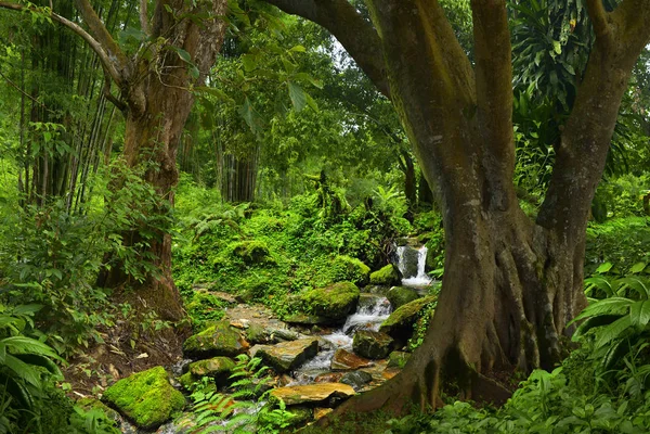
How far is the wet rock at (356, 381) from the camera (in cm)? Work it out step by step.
Opposite edges: (340, 380), (372, 379)
Physical size ~ 34.6 cm
Apparent size = sqrt((372 - 340)**2 + (380 - 379)**2) = 32 px
Focal length ~ 520 px
Depth = focal length * physical size / apparent size = 520 * 34.6 / 32 = 562.2 cm
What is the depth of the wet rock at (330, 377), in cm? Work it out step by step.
Opposite edges: (315, 377), (342, 377)
Physical size ~ 29.7 cm
Apparent size = 342 - 315 = 27 px
Depth = focal length * physical size / apparent size = 520 * 29.7 / 27 = 572.0 cm
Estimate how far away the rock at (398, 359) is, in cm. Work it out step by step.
Opposite edges: (388, 358), (409, 358)
Physical size ~ 24.9 cm
Apparent size = 409 - 388 = 21 px
Depth = focal length * physical size / apparent size = 520 * 24.9 / 21 = 616.6 cm
